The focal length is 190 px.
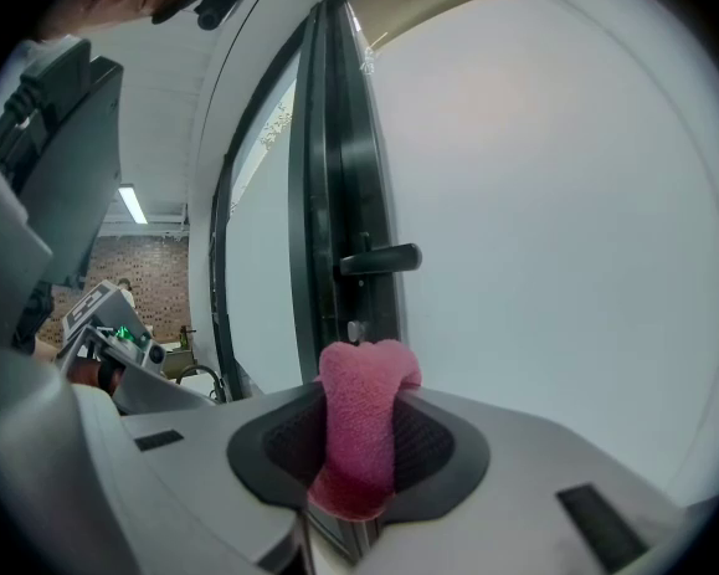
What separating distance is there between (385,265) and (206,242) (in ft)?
8.94

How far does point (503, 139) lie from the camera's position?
0.15 metres

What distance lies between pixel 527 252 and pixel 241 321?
52.54 inches

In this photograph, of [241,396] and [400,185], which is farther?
[241,396]

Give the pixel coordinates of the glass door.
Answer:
[558, 222]

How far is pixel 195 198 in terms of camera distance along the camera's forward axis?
6.316ft

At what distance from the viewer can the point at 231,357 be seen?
58.49 inches

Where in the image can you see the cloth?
(361, 434)

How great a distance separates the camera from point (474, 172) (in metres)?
0.17

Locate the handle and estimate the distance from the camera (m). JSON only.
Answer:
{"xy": [380, 262], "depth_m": 0.192}

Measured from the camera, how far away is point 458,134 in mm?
182

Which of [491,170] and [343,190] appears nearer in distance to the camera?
[491,170]

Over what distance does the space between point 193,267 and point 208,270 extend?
0.22 m

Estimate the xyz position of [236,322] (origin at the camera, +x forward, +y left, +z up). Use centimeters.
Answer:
(121.8, 89.5, -25.5)

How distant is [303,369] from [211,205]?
9.122ft

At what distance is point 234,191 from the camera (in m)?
1.32

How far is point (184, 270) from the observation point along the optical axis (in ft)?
8.59

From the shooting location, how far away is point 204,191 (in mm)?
1894

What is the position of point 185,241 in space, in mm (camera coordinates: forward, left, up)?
(2619, 3129, 822)

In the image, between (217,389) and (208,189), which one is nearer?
(217,389)
